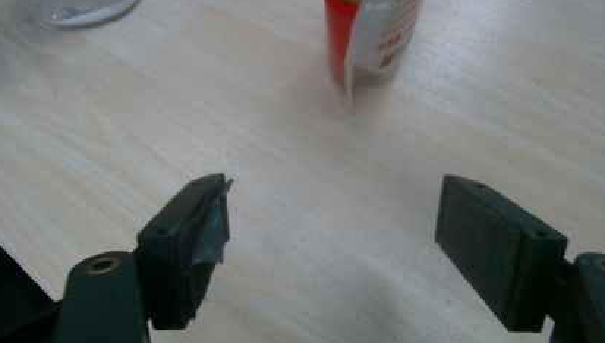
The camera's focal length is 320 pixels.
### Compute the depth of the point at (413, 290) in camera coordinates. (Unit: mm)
134 mm

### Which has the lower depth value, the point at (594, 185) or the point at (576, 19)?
The point at (594, 185)

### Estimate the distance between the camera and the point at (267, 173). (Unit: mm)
161 mm

